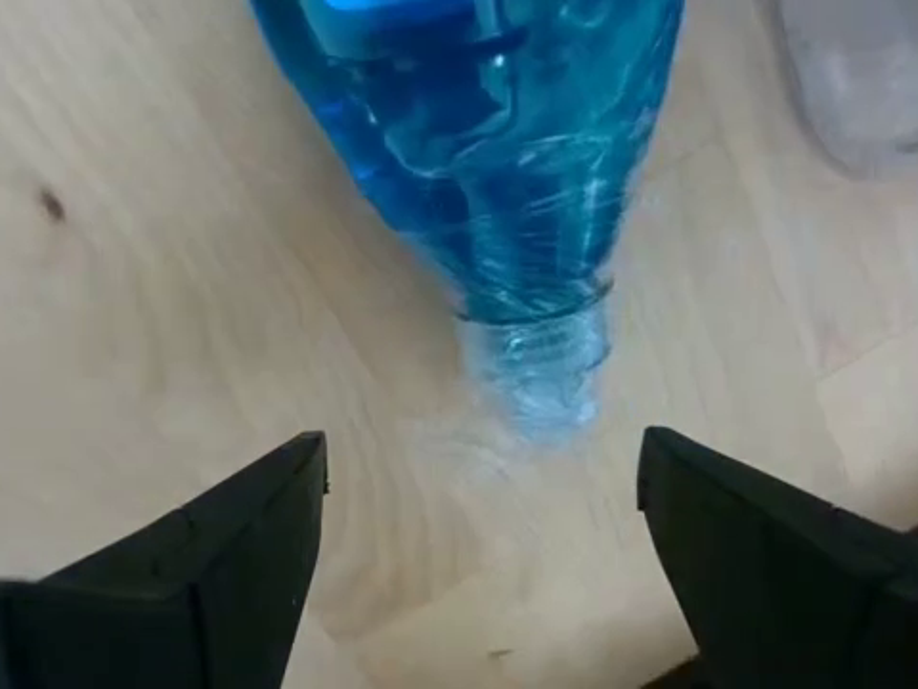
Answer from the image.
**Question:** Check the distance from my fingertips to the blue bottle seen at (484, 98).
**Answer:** 0.058 m from the fingertips.

